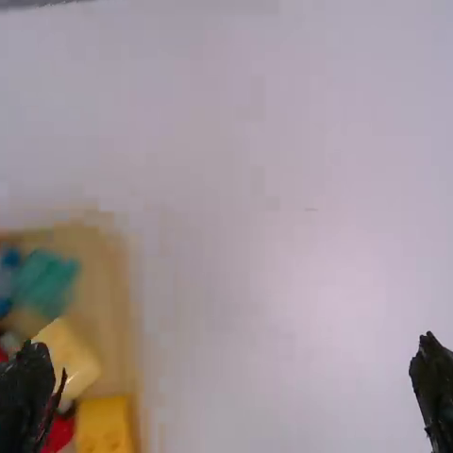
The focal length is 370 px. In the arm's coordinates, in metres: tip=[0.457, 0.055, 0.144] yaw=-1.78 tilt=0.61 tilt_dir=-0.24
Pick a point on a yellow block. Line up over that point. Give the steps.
Yellow block: pixel (103, 417)
Going straight down, the gripper lands at: (224, 314)
Gap right in the image ≈ -0.078 m
Gap up in the image ≈ -0.064 m
Image right, in the arm's axes = (cos(yaw), sin(yaw)) = (cos(-1.78), sin(-1.78)) = (-0.208, -0.978)
Image up, in the arm's axes = (-sin(yaw), cos(yaw)) = (0.978, -0.208)
Move = gap right × image right + gap up × image up = -0.078 × (-0.208, -0.978) + (-0.064) × (0.978, -0.208) = (-0.046, 0.090) m
New position = tip + move = (0.457, 0.055) + (-0.046, 0.090) = (0.411, 0.145) m
Length of the move = √((-0.046)² + 0.090²) = 0.101 m
Lined up before the move (within 0.02 m)? 0.101 ≥ 0.02, so no
